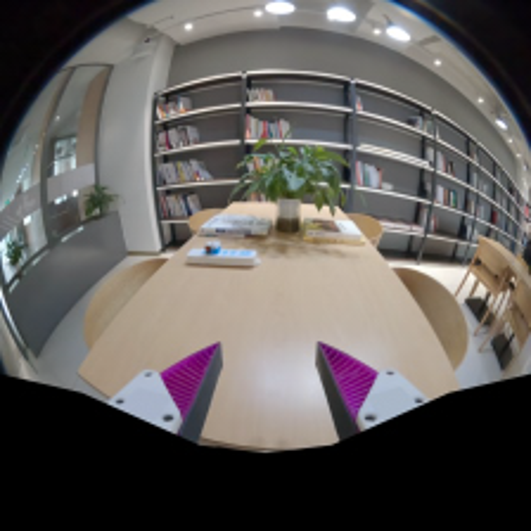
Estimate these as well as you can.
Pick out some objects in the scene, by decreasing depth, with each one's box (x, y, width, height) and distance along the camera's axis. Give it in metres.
stacked book: [159, 194, 42, 26]; 2.257 m
stacked book: [156, 159, 57, 26]; 2.021 m
stacked book: [379, 218, 45, 17]; 1.953 m
stacked book: [356, 161, 26, 29]; 1.875 m
stacked book: [156, 126, 43, 26]; 1.816 m
stacked book: [247, 114, 42, 26]; 1.758 m
stacked book: [156, 97, 36, 24]; 1.617 m
stacked book: [247, 88, 28, 14]; 1.585 m
wooden chair: [190, 209, 33, 26]; 1.109 m
wooden chair: [346, 213, 38, 34]; 1.024 m
stacked book: [199, 213, 74, 24]; 0.781 m
stacked book: [301, 218, 64, 26]; 0.711 m
wooden chair: [83, 258, 83, 90]; 0.530 m

